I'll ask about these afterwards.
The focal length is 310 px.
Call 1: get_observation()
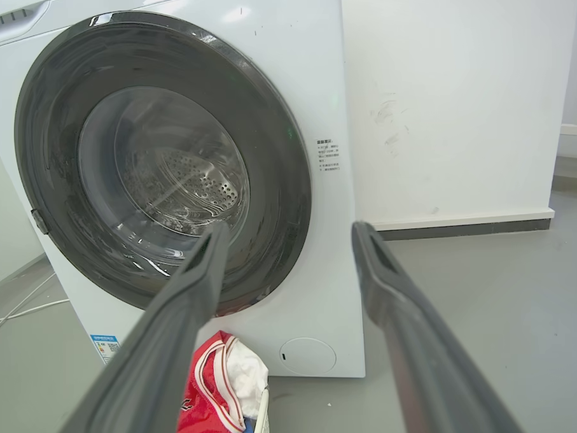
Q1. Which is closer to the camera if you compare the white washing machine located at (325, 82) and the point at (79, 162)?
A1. The white washing machine located at (325, 82), it seems.

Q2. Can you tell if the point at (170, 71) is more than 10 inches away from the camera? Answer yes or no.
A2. Yes

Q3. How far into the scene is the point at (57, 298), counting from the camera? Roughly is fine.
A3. The camera is 45 inches from the point at (57, 298).

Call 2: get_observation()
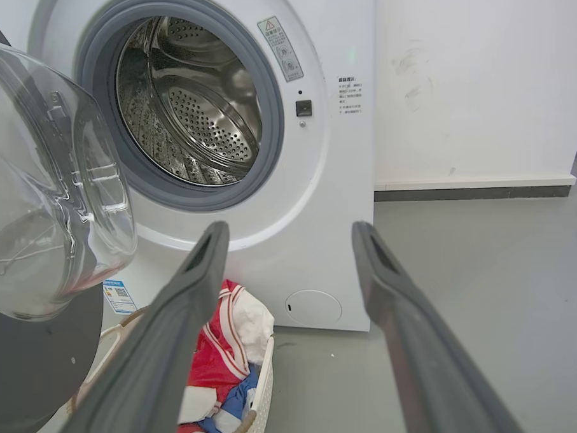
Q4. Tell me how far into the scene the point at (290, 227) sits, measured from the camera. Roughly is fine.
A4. About 21 inches from the camera.

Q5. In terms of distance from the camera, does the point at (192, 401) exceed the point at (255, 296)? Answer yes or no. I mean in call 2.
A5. No

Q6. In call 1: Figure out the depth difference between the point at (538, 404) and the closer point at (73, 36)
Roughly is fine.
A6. 7 inches behind.

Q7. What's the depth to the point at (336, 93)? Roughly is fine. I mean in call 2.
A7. Depth: 16 inches.

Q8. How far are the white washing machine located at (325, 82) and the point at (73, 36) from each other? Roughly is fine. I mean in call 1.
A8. It's about 13 inches.

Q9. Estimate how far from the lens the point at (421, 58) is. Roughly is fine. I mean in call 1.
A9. The depth is 35 inches.

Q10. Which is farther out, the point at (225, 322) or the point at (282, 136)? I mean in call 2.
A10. That's the point at (225, 322).

